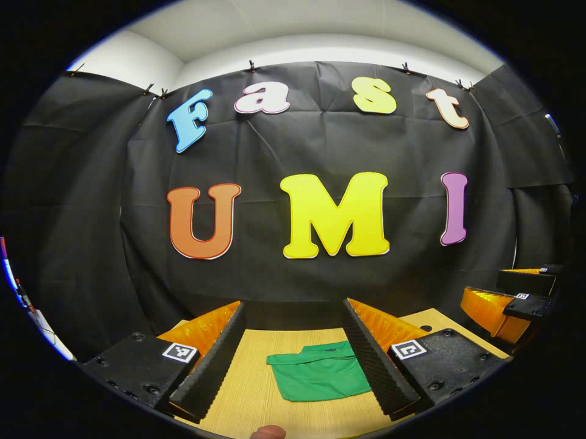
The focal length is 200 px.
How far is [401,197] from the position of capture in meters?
0.54

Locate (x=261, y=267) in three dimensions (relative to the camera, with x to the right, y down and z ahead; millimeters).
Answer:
(-94, 162, 560)

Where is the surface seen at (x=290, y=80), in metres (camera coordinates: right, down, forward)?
(-0.012, -0.598, 0.563)

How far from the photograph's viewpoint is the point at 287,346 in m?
0.51

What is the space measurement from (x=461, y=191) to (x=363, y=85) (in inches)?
22.71

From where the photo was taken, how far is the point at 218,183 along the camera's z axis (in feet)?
1.84

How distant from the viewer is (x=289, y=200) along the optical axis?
54.9 cm

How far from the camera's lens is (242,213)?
0.55 metres

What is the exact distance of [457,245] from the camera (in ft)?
1.78

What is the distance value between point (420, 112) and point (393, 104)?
0.11m

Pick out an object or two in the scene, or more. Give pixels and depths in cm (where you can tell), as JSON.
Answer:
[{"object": "black cloth wall", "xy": [304, 281], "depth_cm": 56.9}, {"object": "green shirt", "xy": [318, 374]}, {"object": "wooden table", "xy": [253, 389]}]

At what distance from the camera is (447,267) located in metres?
0.56

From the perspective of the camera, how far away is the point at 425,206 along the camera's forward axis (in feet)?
1.69

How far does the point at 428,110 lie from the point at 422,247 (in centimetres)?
58.7

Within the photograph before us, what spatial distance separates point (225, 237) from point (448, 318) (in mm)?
922
